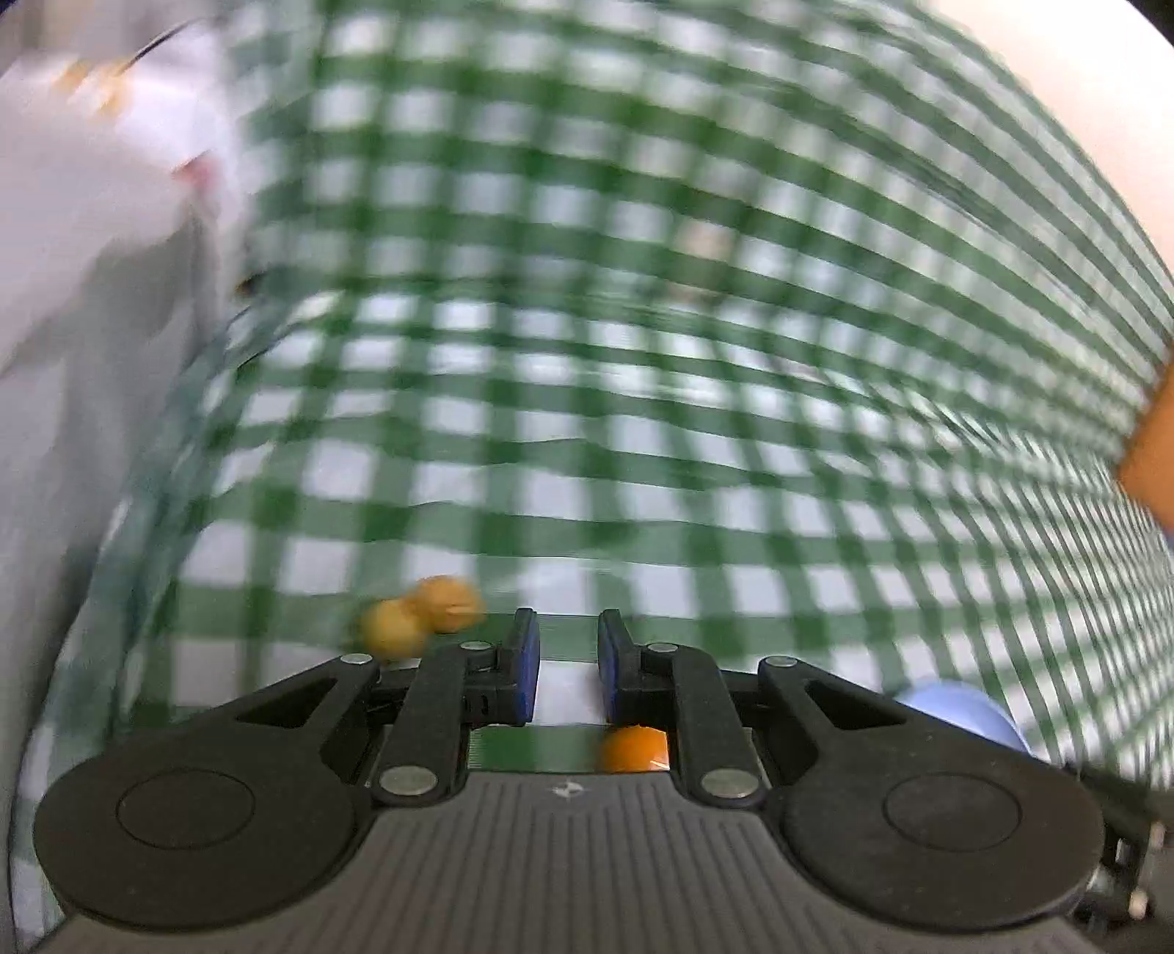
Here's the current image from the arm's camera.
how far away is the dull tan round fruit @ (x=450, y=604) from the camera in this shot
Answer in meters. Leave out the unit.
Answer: 0.230
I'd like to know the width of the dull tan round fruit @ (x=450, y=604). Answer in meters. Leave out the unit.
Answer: 0.027
